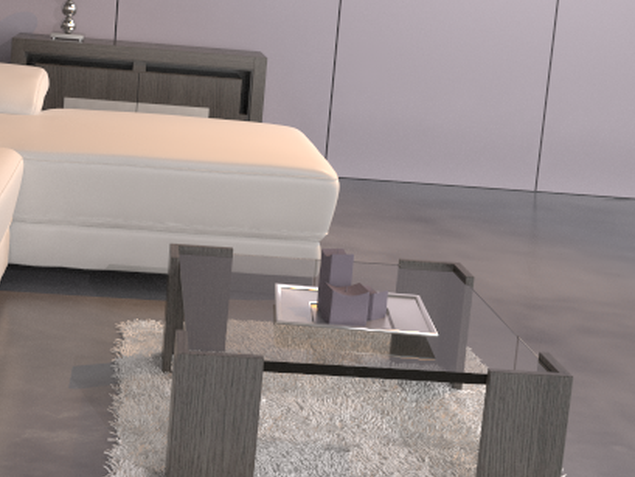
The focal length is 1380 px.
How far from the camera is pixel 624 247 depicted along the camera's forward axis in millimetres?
5287

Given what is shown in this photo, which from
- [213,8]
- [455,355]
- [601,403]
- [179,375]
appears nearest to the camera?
[179,375]

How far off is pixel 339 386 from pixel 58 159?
44.2 inches

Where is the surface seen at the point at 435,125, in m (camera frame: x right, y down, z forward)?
(0.54, -0.52, 6.36)

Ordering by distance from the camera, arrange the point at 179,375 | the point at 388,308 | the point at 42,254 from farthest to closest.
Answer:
the point at 42,254 > the point at 388,308 > the point at 179,375

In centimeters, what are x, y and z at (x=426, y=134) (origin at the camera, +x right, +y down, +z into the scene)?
(50, -48, 636)

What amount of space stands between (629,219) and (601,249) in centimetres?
79

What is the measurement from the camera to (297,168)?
3864 mm

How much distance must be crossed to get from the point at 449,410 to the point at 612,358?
0.80 metres

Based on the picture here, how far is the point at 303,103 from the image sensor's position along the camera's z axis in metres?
6.26

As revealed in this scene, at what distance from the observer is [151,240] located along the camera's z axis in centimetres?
387

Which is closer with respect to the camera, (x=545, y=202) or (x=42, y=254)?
(x=42, y=254)

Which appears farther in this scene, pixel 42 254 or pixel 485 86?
pixel 485 86

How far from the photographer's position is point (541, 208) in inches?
237

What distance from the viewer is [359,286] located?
272 cm

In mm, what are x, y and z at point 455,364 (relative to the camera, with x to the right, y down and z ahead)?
(248, 225, 2501)

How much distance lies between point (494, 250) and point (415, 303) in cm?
219

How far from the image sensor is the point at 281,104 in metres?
6.25

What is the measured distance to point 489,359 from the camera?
2.55m

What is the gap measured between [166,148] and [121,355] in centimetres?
80

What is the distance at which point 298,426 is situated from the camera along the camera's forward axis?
2.87m

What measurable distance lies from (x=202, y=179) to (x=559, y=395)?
162 centimetres
